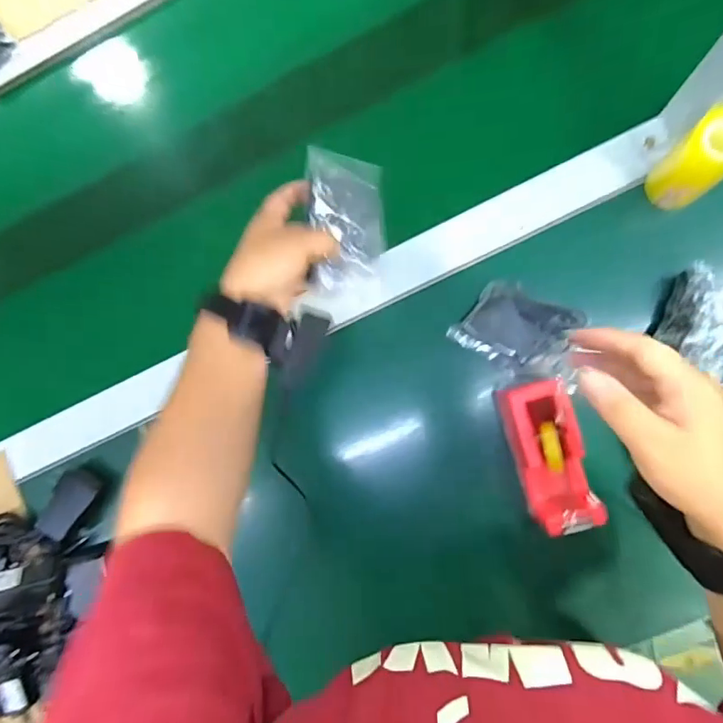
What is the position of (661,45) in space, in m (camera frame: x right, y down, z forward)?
(0.269, -0.283, 0.453)

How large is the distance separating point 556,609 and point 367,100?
57.6 centimetres

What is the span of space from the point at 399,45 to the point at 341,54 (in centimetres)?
6.3

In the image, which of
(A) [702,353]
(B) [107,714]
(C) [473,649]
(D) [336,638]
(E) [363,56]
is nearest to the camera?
(B) [107,714]

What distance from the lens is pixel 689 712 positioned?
9.41 inches

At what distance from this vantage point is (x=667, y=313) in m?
0.48

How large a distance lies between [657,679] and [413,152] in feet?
1.75

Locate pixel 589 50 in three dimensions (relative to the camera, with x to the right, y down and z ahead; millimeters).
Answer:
(222, -303, 491)

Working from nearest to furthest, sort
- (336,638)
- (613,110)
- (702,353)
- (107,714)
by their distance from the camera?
1. (107,714)
2. (702,353)
3. (613,110)
4. (336,638)

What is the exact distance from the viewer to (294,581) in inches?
28.97

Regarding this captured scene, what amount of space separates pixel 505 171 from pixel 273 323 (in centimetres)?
34.8

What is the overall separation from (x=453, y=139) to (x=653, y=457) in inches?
16.96

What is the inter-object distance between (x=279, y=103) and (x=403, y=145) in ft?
0.49

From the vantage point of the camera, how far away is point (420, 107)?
0.57 m

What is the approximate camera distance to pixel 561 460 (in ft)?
1.41

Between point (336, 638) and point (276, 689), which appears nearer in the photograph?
point (276, 689)

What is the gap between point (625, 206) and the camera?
0.56m

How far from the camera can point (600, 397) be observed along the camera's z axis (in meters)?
0.29

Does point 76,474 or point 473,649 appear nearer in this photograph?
point 473,649

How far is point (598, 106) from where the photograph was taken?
50.3 cm

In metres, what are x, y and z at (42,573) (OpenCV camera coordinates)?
(-0.332, 0.221, 0.525)

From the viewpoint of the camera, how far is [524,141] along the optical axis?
55.2cm
